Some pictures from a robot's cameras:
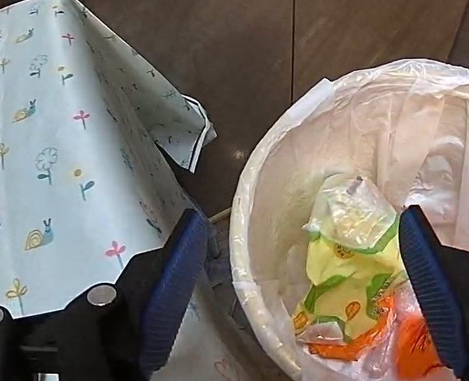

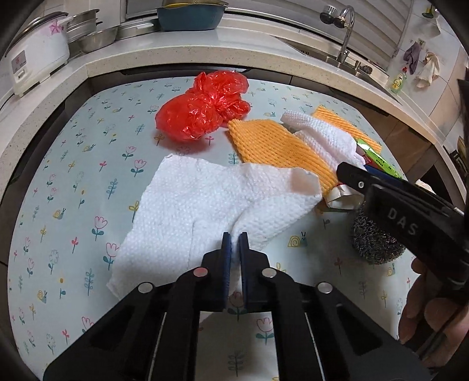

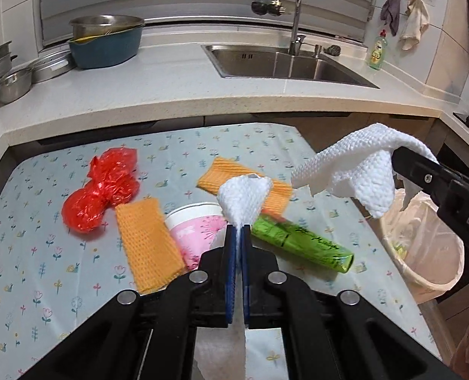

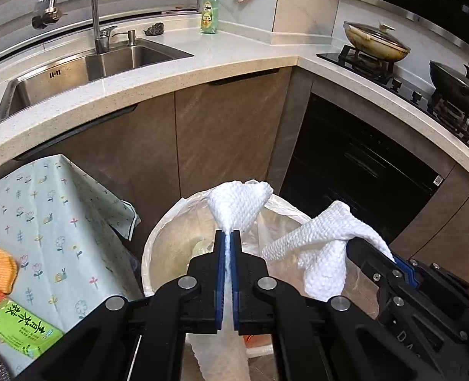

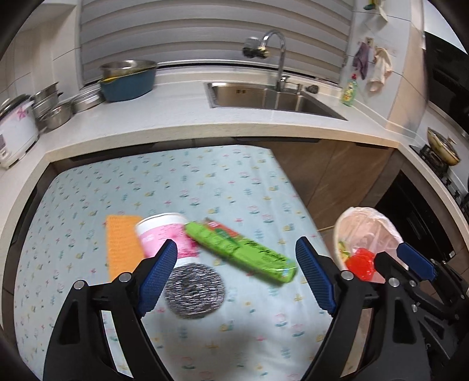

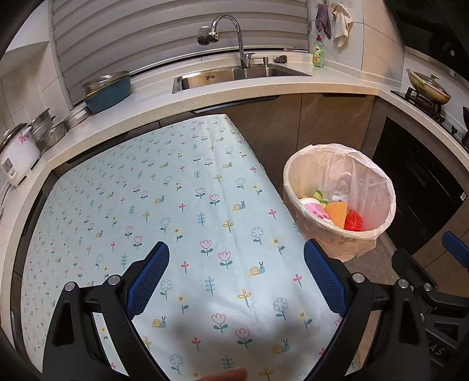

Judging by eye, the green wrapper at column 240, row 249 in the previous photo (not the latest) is 23.2 centimeters from the camera.
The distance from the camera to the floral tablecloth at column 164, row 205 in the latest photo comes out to 27.9 centimeters.
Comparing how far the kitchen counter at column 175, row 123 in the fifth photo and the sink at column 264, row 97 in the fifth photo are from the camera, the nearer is the kitchen counter.
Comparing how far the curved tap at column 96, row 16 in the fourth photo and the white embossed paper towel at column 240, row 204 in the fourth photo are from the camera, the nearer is the white embossed paper towel.
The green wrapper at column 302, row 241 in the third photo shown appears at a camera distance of 26.3 centimeters.
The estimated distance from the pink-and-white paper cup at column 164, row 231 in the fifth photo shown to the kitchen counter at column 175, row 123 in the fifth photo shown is 29.7 centimeters.
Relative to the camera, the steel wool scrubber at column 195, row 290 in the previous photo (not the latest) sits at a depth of 18.1 centimeters.
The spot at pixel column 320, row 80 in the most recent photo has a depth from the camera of 55.2 centimeters.
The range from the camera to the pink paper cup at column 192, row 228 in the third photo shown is 25.7 centimeters.
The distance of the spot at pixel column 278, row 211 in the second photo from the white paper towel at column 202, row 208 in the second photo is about 6.3 centimeters.
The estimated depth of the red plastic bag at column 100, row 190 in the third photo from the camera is 29.4 centimeters.
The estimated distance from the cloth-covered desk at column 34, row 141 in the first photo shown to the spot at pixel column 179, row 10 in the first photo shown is 30.4 centimeters.
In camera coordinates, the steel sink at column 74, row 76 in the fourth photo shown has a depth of 64.7 centimeters.
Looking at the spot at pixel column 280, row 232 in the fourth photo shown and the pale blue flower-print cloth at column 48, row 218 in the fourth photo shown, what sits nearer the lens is the pale blue flower-print cloth at column 48, row 218 in the fourth photo shown.
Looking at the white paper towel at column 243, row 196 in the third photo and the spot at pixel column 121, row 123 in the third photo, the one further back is the spot at pixel column 121, row 123 in the third photo.
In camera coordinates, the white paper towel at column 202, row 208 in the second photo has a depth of 15.1 centimeters.
